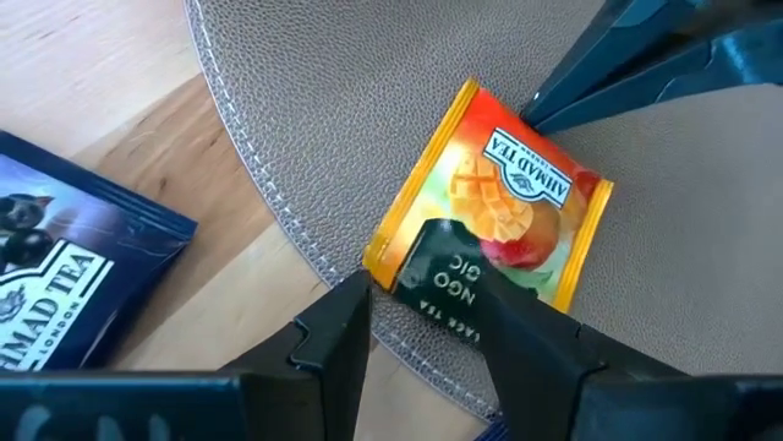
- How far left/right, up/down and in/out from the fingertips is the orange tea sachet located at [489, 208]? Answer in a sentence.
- 20 mm right, 17 mm up and 23 mm forward to get there.
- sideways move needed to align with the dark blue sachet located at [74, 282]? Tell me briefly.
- About 82 mm left, I think.
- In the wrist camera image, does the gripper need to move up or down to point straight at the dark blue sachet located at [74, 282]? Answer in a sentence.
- Move the hand up.
